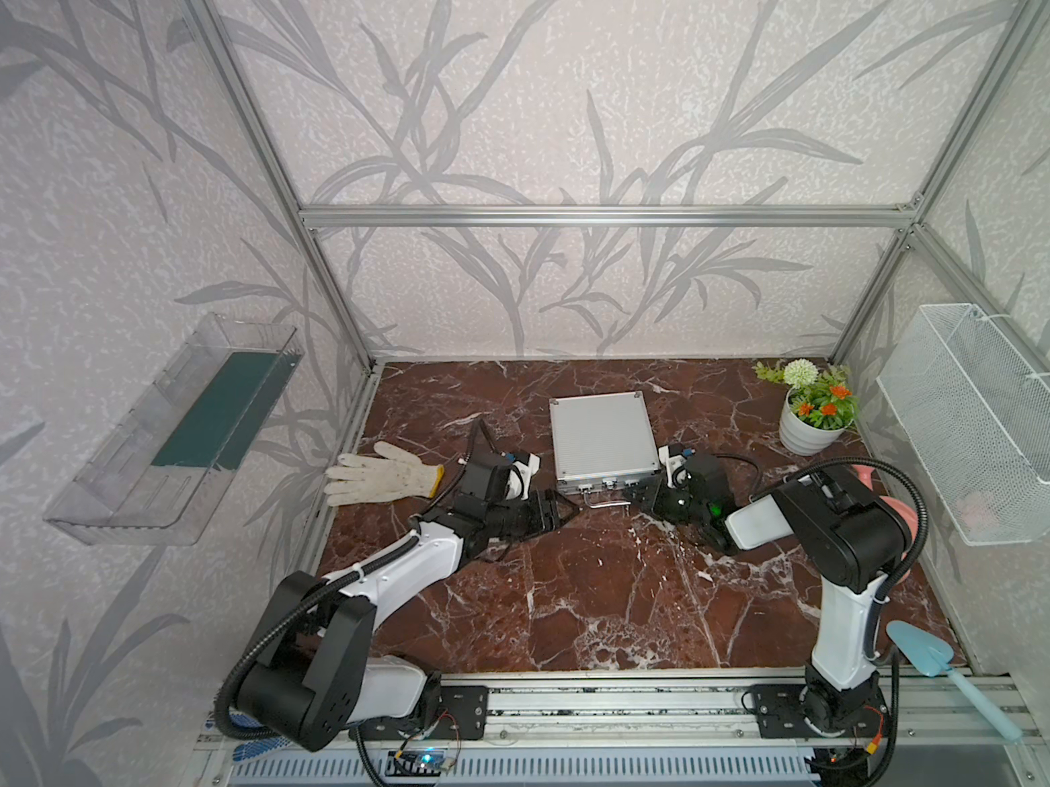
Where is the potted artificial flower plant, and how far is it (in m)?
(820, 406), 0.938 m
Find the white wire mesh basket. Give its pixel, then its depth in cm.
(1022, 477), 61.9 cm
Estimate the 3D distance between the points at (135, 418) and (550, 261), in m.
0.739
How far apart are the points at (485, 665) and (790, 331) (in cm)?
99.4
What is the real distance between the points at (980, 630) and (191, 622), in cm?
126.2
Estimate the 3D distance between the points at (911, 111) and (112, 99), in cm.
116.5
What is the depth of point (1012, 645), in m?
0.777
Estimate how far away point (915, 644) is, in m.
0.808
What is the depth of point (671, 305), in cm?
116.4
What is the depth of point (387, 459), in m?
1.040
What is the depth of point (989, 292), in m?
0.823
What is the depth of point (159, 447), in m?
0.665
